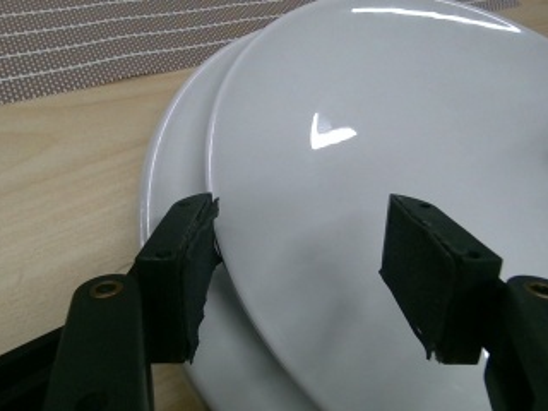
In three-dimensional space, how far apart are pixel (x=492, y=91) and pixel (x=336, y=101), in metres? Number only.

0.078

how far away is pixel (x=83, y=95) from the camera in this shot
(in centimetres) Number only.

15.2

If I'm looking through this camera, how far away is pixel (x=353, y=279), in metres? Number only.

0.111

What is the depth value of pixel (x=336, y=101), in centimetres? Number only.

16.2

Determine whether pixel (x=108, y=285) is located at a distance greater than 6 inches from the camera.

no

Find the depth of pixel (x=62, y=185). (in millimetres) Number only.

132

